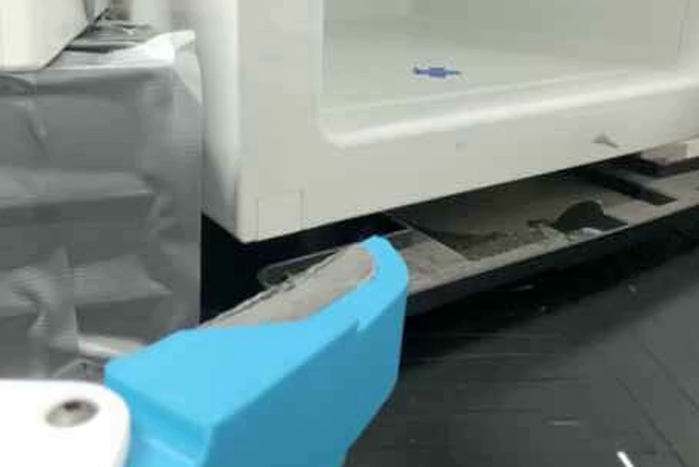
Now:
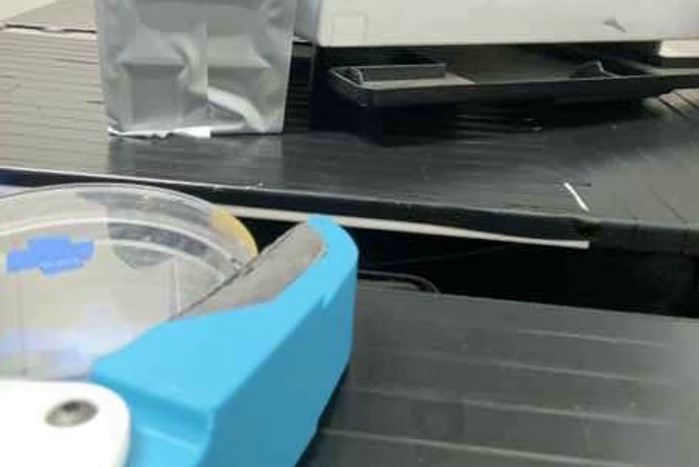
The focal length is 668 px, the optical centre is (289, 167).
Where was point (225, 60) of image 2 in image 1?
[102, 295]
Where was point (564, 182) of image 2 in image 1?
[617, 451]
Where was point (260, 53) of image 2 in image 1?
[155, 276]
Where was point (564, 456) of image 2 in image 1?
out of view
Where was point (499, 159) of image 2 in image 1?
[512, 397]
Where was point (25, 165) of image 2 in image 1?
out of view
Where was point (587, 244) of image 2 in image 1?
out of view
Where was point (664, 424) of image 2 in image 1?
out of view
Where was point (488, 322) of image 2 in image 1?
out of view
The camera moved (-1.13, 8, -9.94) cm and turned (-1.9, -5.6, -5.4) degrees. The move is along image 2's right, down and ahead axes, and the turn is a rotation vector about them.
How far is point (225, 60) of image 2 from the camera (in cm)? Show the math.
Same point in image 1: (102, 295)
Lens distortion: small
With the camera's turn undone = (102, 295) rotated by (1.9, 5.6, 5.4) degrees = (162, 255)
Disparity in y = 255 - 60 = 195 px
Pixels from centre = 255 - 167 = 88 px
Depth = (focal length × move down - pixels from centre × move ahead) / disparity = (668 × 8 - 88 × (-9.94)) / 195 = (5344 - (-874.72)) / 195 = 6218.72 / 195 = 31.9 cm
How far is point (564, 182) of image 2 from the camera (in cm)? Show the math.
Same point in image 1: (617, 451)
Lens distortion: small
With the camera's turn undone = (617, 451) rotated by (1.9, 5.6, 5.4) degrees = (668, 473)
Disparity in y = 473 - 182 = 291 px
Pixels from centre = 473 - 167 = 306 px
Depth = (focal length × move down - pixels from centre × move ahead) / disparity = (668 × 8 - 306 × (-9.94)) / 291 = (5344 - (-3041.64)) / 291 = 8385.64 / 291 = 28.8 cm
